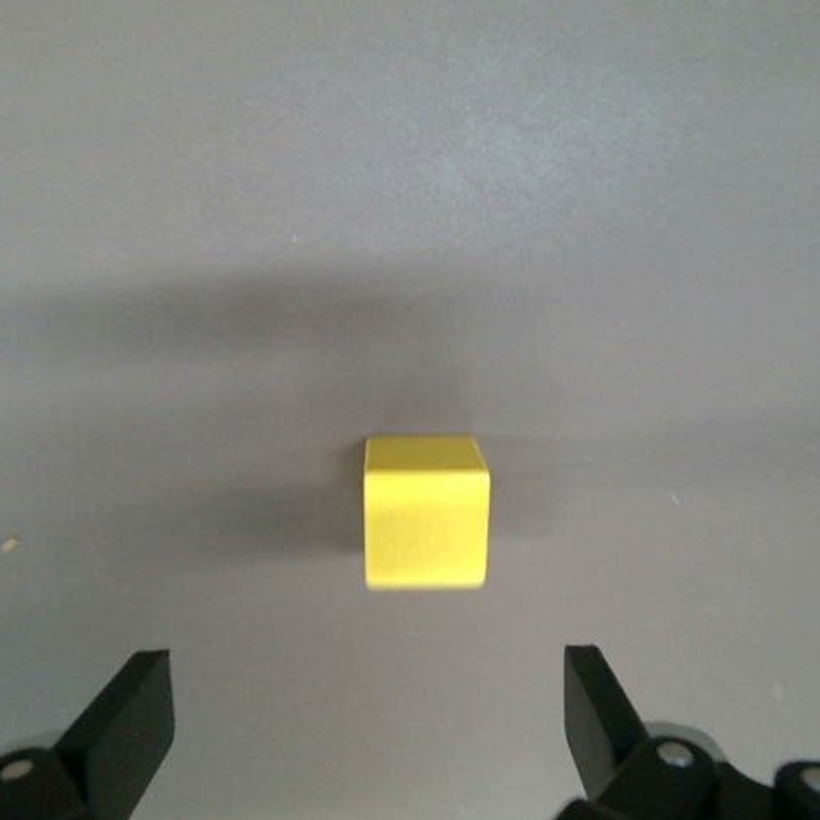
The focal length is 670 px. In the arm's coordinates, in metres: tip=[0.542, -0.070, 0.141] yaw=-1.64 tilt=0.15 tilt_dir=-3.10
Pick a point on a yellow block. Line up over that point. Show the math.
Yellow block: pixel (426, 483)
Going straight down, the gripper lands at: (376, 512)
Offset right in the picture ≈ 0.019 m
Offset up in the picture ≈ 0.010 m
Picture right, in the arm's axes = (cos(yaw), sin(yaw)) = (cos(-1.64), sin(-1.64)) = (-0.069, -0.998)
Picture up, in the arm's axes = (-sin(yaw), cos(yaw)) = (0.998, -0.069)
Move = offset right * picture right + offset up * picture up = 0.019 * (-0.069, -0.998) + 0.010 * (0.998, -0.069) = (0.009, -0.020) m
New position = tip + move = (0.542, -0.070) + (0.009, -0.020) = (0.551, -0.090) m
Distance to move = sqrt(0.009^2 + (-0.020)^2) = 0.022 m
Already lined up (within 0.02 m)? 0.022 >= 0.02, so no
